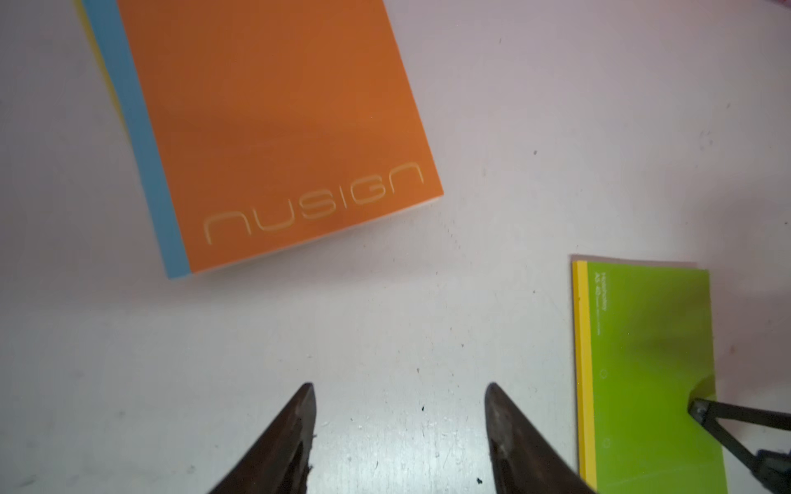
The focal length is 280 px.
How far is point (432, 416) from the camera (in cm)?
18.4
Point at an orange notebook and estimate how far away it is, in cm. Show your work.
Position in the image: (278, 128)
Edge pixels: (130, 141), (400, 55)
Span in the image = √((400 − 130)² + (141 − 55)²) = 283 px
Real span ≈ 15.1 cm
Distance = focal length × real span / span in the image = 280 × 15.1 / 283 = 14.9 cm
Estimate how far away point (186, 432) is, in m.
0.151
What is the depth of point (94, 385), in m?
0.144
